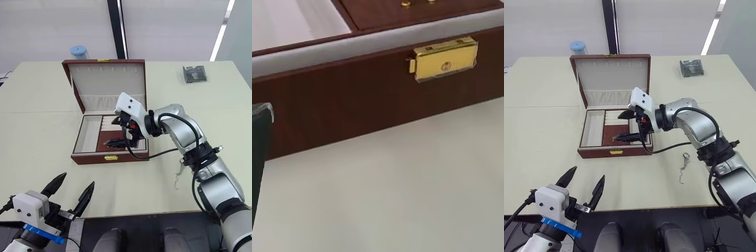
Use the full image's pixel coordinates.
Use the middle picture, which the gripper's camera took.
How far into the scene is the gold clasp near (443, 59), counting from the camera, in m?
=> The gold clasp near (443, 59) is at a depth of 0.197 m.
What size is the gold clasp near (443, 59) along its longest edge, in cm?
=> Based on the photo, the length of the gold clasp near (443, 59) is estimated at 3.7 cm.
